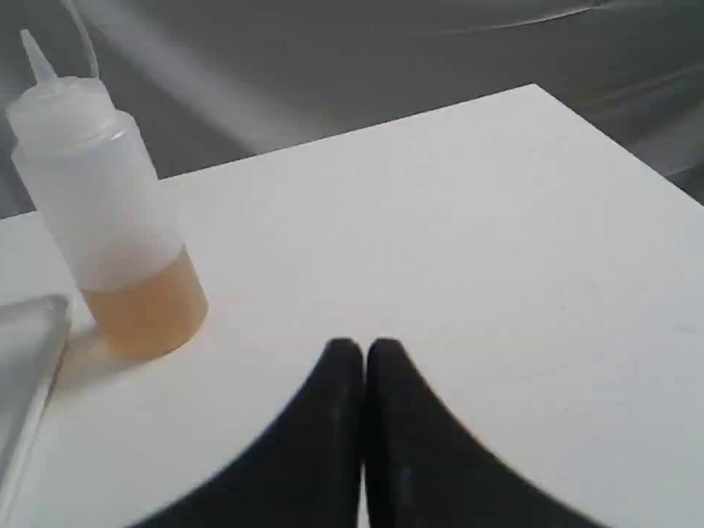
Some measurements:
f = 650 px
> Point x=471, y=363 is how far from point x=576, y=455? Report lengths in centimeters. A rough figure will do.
I'd say 8 centimeters.
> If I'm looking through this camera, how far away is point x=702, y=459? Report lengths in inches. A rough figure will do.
12 inches, roughly.
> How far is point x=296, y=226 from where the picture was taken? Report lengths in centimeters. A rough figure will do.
I'd estimate 54 centimeters.
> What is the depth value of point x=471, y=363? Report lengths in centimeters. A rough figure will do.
I'd say 38 centimeters.
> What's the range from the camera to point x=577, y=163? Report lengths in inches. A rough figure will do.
Point x=577, y=163 sits about 22 inches away.
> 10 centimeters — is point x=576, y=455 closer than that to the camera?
no
